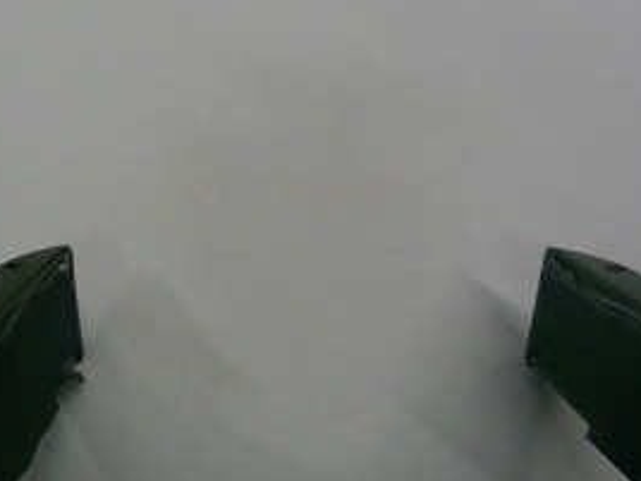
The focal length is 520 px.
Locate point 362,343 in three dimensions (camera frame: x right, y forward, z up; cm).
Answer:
(0.8, 10.8, -2.1)

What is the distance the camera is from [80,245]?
11.1 cm

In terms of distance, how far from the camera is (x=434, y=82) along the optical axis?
0.145 meters

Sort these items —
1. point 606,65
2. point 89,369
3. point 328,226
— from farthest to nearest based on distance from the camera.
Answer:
1. point 606,65
2. point 328,226
3. point 89,369

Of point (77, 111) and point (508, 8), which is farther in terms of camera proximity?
point (508, 8)

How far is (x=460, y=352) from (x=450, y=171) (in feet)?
0.149

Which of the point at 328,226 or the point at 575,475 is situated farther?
the point at 328,226

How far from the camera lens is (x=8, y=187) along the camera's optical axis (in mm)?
115

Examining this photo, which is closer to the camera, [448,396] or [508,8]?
[448,396]

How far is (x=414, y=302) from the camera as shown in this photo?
0.374ft

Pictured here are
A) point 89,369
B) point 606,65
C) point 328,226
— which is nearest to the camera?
point 89,369

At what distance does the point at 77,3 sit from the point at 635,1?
169 mm

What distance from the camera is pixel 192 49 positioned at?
0.141 m

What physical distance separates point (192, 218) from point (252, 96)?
3.9 cm

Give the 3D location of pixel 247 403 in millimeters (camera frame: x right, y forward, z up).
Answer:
(-14, 100, -32)

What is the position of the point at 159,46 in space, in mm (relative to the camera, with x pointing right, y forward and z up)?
(-45, 141, 54)

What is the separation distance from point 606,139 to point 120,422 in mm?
134

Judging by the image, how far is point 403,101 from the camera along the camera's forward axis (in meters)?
0.140

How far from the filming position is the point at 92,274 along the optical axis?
0.108 m

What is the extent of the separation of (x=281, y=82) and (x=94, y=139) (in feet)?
0.167

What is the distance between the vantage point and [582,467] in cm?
9.8

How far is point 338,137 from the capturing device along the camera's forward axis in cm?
13.2

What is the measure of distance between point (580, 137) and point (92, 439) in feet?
0.443
